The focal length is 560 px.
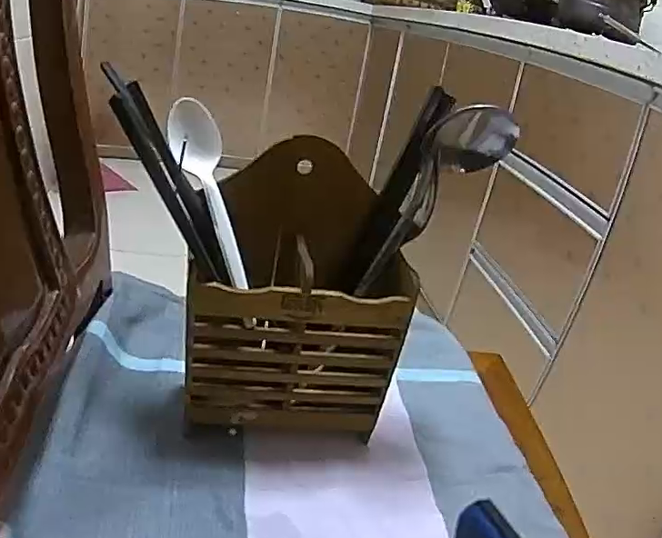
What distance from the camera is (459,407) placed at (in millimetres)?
451

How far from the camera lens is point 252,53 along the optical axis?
7.040 ft

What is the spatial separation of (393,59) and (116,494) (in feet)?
6.170

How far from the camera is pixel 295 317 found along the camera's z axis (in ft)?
1.112

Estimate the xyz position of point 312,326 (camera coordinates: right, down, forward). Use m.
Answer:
(-0.012, 0.036, 0.348)

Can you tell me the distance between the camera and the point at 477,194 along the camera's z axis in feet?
4.219

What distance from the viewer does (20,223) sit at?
0.924 feet

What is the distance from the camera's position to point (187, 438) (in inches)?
14.61

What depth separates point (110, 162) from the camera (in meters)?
2.172

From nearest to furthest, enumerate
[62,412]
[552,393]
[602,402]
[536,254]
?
[62,412], [602,402], [552,393], [536,254]

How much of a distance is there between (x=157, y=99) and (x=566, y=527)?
7.214 feet

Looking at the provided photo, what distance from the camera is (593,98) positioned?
0.881m

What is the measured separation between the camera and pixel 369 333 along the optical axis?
35.6 cm

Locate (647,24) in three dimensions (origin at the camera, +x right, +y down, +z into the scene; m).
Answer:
(0.925, -0.708, 1.293)

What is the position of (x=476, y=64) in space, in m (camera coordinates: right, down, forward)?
(0.381, -0.518, 1.314)

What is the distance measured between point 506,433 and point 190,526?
0.266m

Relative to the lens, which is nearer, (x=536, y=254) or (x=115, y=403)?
(x=115, y=403)

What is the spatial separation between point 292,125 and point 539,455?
6.737 feet

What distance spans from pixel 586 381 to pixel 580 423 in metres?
0.069

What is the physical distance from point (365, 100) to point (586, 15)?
3.662 ft

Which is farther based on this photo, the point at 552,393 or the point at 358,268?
the point at 552,393

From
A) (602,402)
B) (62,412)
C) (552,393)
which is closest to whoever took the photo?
(62,412)

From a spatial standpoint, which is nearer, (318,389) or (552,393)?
(318,389)
